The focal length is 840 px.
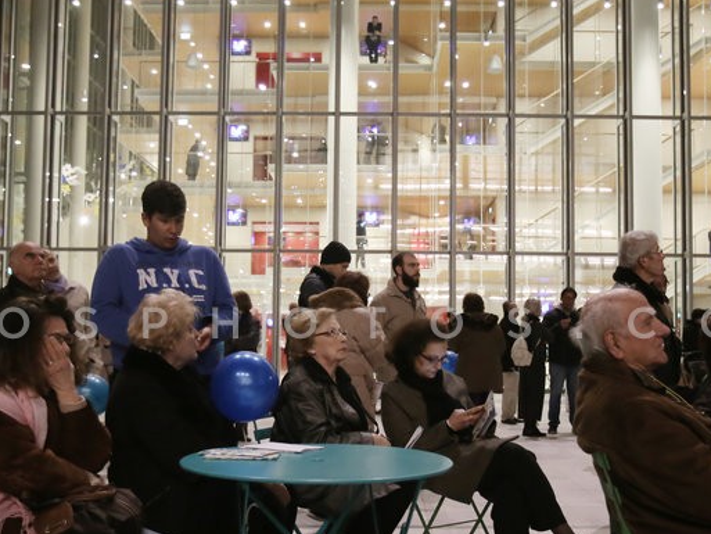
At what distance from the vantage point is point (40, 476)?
2.52 m

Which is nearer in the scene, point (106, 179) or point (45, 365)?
point (45, 365)

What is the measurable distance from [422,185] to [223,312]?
34.7 ft

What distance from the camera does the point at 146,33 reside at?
15.0 metres

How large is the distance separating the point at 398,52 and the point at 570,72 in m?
2.99

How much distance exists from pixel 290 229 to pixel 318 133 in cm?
179

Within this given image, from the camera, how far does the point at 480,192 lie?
1457 cm

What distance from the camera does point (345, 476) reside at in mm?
2548

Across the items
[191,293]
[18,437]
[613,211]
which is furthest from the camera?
[613,211]

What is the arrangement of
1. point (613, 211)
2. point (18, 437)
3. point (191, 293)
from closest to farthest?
point (18, 437) → point (191, 293) → point (613, 211)

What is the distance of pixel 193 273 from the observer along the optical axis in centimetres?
427

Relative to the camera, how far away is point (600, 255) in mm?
14258

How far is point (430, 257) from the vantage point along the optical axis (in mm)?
14453

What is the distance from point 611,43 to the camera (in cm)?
1496

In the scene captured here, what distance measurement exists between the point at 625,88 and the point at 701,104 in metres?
1.54

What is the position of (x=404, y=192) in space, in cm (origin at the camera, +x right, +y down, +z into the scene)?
(85, -129, 1471)

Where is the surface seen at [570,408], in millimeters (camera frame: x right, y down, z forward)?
(2342, 1542, 9003)

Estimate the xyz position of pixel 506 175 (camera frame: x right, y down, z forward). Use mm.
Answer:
(2624, -1575, 14595)

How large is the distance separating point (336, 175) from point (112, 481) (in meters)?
11.8

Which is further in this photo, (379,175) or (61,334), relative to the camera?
(379,175)

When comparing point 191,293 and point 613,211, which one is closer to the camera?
point 191,293

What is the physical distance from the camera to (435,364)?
425cm

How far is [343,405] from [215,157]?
1130 centimetres
